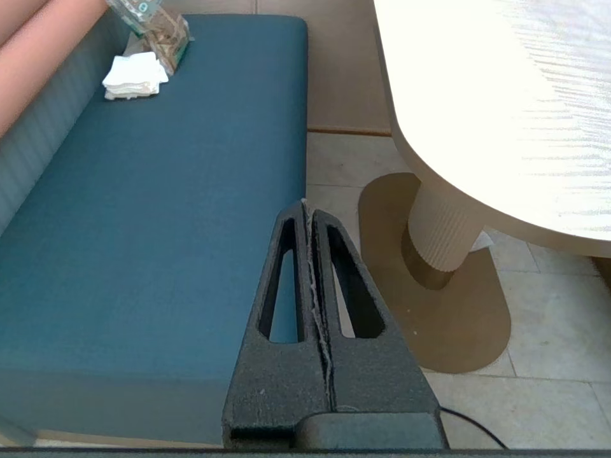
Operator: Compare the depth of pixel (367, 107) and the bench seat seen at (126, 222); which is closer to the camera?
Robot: bench seat seen at (126, 222)
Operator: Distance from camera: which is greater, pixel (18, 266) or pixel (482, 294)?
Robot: pixel (482, 294)
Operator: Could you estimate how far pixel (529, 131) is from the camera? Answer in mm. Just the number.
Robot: 445
